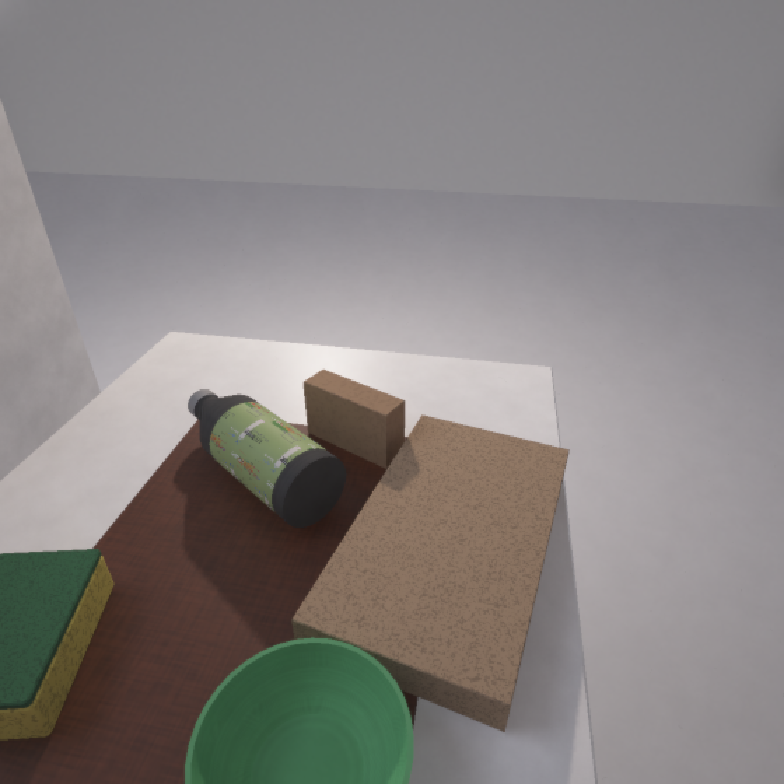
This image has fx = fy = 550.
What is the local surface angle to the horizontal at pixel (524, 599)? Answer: 0°
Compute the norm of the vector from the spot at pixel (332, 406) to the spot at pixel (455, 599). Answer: 0.226 m
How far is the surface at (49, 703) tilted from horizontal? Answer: 90°
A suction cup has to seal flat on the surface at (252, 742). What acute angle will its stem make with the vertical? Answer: 35°
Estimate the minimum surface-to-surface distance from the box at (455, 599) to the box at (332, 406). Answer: 0.007 m
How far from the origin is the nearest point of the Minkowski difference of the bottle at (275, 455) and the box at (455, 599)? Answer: 0.029 m
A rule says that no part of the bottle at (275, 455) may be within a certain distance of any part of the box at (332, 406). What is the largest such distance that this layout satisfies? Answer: 0.037 m
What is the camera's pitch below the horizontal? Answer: 33°
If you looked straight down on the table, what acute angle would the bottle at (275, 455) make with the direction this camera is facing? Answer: 45°
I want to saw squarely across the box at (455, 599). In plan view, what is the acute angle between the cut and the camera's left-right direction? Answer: 22°
